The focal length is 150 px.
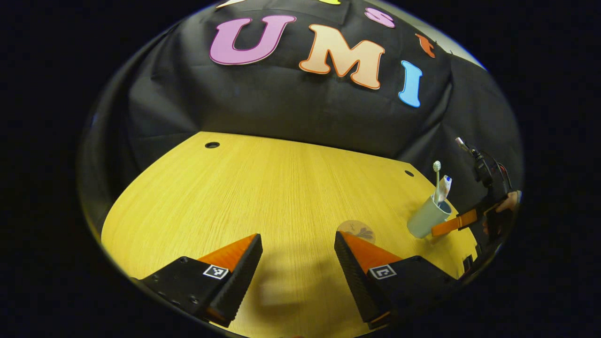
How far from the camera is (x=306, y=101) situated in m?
0.499

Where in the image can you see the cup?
(426, 218)

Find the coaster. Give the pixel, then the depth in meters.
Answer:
[355, 231], 0.260 meters

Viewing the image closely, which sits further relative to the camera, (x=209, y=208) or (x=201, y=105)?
(x=201, y=105)

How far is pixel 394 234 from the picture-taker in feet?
0.864

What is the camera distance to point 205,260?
3.03 inches

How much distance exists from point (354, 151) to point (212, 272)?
70.6 cm

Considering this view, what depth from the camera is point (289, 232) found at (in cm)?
23.5

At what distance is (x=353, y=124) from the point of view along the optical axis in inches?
22.75

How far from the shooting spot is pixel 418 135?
0.646 metres

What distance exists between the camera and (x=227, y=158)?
38.7cm

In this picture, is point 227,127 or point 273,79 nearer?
point 273,79

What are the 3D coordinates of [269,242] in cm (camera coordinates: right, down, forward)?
(-4.8, 12.5, 20.9)

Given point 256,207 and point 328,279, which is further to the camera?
point 256,207

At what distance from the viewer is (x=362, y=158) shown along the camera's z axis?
2.006 ft

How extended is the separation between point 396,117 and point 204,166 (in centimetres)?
80.0

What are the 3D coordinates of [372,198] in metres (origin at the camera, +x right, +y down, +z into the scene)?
(0.196, 0.082, 0.369)

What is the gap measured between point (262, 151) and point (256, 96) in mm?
234

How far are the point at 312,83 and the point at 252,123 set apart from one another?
0.282 meters
